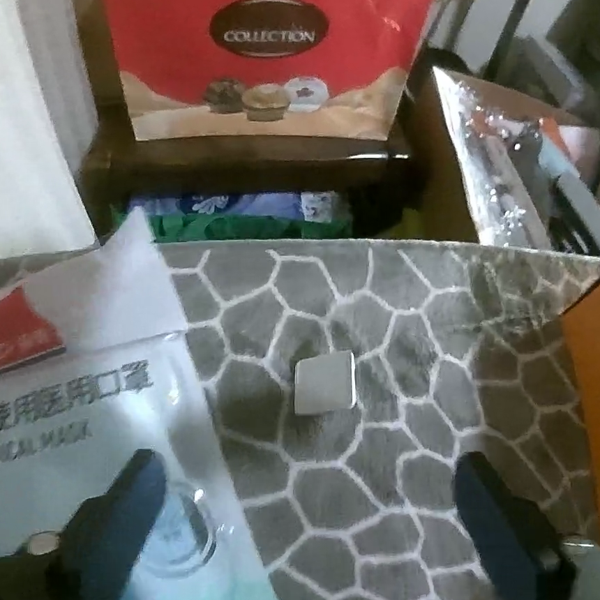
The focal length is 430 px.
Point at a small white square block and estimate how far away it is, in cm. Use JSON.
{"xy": [324, 383], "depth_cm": 17.5}
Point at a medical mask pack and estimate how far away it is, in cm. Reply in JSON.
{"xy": [82, 437], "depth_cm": 14.1}
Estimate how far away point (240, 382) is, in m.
0.181
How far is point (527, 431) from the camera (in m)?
0.186
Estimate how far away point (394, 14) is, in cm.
34.1
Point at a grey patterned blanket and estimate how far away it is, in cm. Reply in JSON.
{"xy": [382, 451], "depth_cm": 17.6}
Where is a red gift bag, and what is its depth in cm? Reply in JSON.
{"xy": [264, 40], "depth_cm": 36.2}
